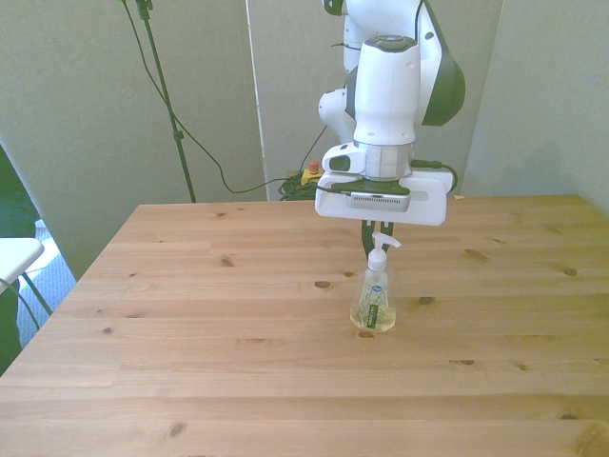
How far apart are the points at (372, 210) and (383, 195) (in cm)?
2.9
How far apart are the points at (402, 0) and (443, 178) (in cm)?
32.6
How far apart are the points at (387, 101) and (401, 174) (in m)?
0.103
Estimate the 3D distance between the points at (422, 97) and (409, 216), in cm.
17.5
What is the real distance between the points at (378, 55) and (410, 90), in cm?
6.0
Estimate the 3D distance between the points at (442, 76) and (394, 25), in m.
0.181
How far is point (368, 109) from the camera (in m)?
0.490
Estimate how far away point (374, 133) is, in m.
0.502
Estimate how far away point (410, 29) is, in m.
0.640
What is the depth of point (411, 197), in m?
0.551
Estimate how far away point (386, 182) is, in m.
0.538
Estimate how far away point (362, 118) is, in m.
0.507
